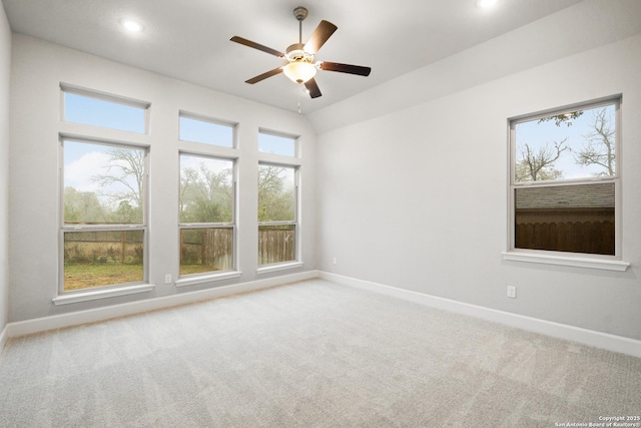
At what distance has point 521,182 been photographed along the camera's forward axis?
337 centimetres

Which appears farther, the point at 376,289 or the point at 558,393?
the point at 376,289

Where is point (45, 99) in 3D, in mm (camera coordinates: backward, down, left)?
(-3195, -1219, 2936)

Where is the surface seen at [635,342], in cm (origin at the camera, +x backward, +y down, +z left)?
(-260, 112, -274)

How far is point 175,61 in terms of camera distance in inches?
142

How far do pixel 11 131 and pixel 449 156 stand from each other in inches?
192

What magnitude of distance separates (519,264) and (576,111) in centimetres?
166

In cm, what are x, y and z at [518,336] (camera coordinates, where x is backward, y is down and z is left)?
(-303, 124, -201)

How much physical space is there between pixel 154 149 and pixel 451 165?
3.87 meters

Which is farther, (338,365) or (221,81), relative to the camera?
(221,81)

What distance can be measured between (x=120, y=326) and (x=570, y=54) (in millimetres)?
5440

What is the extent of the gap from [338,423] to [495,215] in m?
2.84

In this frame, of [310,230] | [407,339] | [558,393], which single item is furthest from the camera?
[310,230]

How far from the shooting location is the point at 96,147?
3625 mm

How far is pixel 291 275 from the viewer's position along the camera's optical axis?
533cm

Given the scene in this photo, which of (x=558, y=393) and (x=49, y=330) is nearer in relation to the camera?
(x=558, y=393)

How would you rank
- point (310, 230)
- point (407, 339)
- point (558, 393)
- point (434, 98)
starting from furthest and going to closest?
point (310, 230) > point (434, 98) > point (407, 339) > point (558, 393)

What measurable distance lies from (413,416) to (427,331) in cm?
144

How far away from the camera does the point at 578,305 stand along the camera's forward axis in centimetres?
292

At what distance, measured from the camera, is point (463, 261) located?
3.74 metres

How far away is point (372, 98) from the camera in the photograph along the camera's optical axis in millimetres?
4484

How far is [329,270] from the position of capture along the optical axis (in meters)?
5.54

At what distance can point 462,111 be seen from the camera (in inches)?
148
